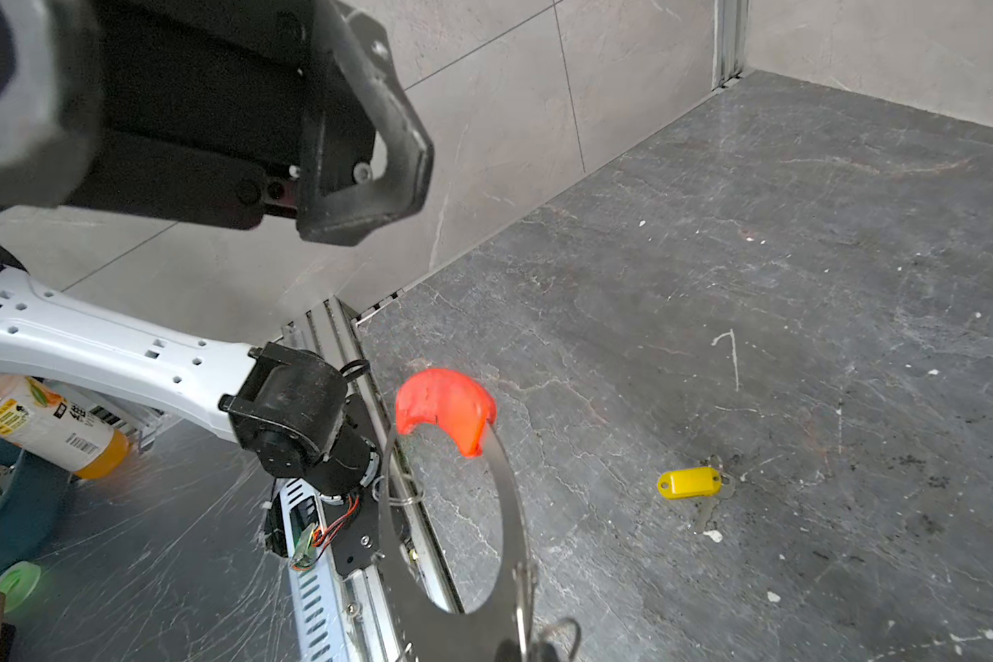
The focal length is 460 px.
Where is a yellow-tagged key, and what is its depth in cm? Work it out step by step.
Position in the image: (694, 482)
Edge pixels: (658, 485), (721, 479)
Span in the image = √((721 - 658)² + (485 - 479)²) = 63 px
True span ≈ 4.9 cm
Distance = focal length × true span / span in the image = 460 × 4.9 / 63 = 35.8 cm
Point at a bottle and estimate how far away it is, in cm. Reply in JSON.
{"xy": [9, 405], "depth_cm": 51.4}
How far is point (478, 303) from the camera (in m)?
0.587
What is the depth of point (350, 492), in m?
0.449
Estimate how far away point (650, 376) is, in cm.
44.5
